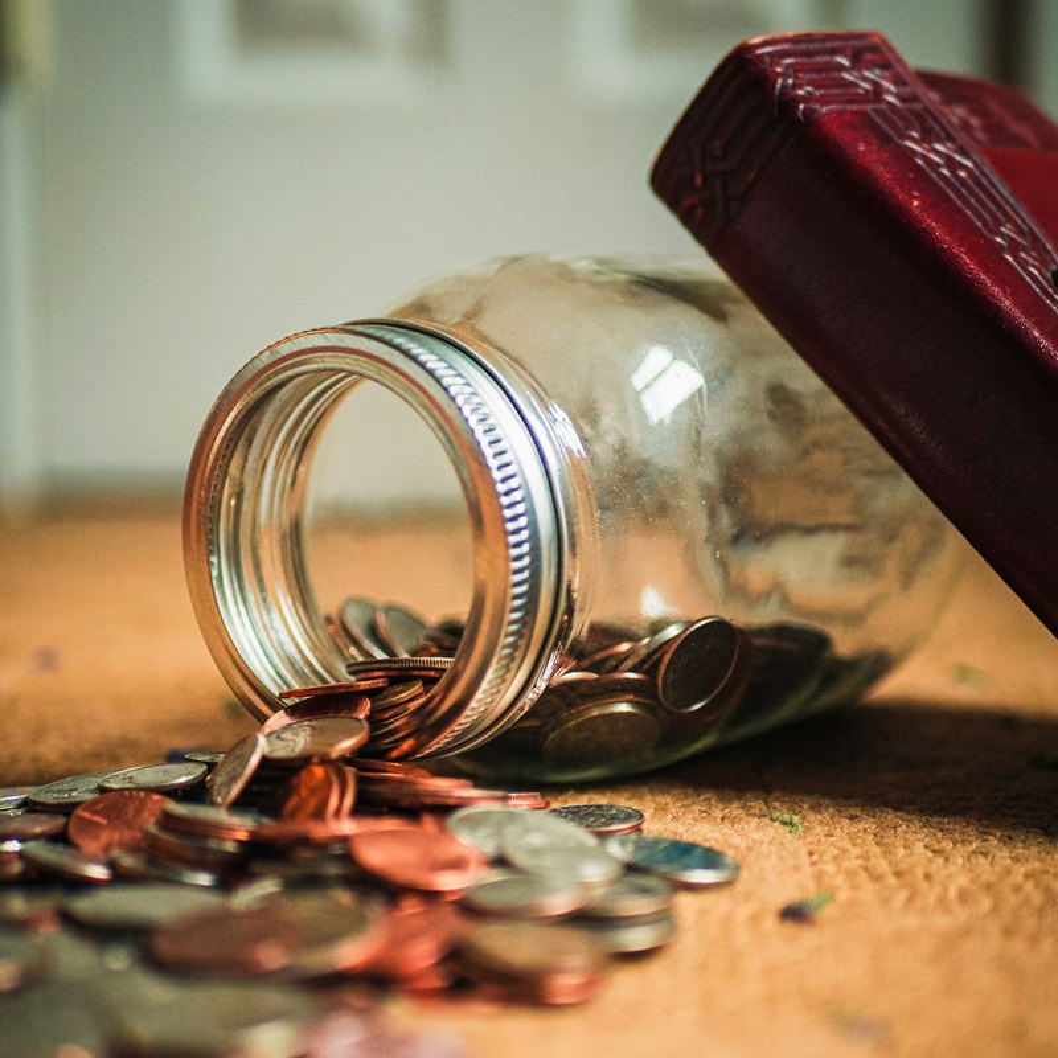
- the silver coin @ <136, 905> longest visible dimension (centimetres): 2.3
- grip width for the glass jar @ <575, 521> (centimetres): 9.1
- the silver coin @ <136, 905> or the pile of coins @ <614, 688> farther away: pile of coins
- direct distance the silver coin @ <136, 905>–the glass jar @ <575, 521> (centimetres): 9.6
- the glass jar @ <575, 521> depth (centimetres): 32.1
